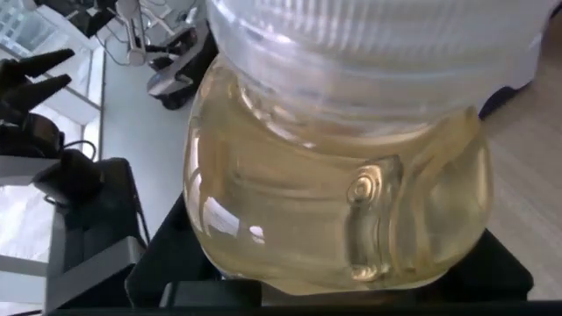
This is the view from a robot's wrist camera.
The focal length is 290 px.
Estimate how far pixel column 134, row 83 lies from pixel column 44, row 166 in the physical scene. I need it in feet.
=> 8 ft
Between pixel column 536, row 226 and pixel column 162, row 14, what's the distance (feet)?
=> 9 ft
Pixel column 162, row 14 and pixel column 536, row 226: which of them is farther from the lens?
=> pixel column 162, row 14
